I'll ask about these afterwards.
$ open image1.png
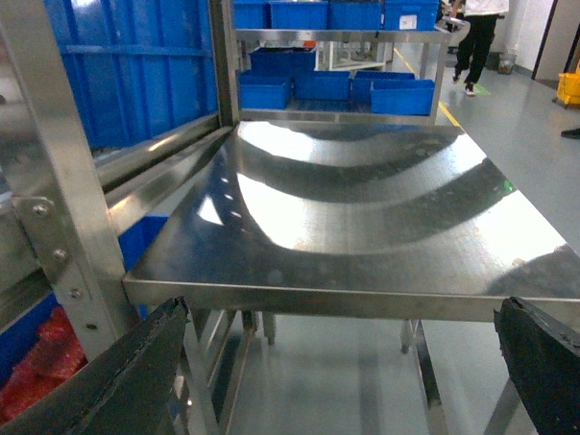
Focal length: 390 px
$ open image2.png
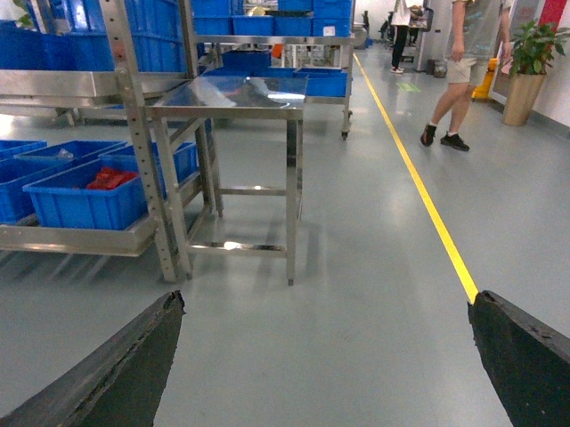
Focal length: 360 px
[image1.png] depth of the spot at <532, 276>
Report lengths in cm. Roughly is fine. Roughly 43 cm from the viewpoint.
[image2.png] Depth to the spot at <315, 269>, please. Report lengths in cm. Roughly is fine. About 171 cm from the camera.
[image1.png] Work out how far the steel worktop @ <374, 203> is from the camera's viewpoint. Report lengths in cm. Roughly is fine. Close to 59 cm.
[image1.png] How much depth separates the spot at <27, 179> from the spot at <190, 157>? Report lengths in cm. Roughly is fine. The gap is 36 cm.
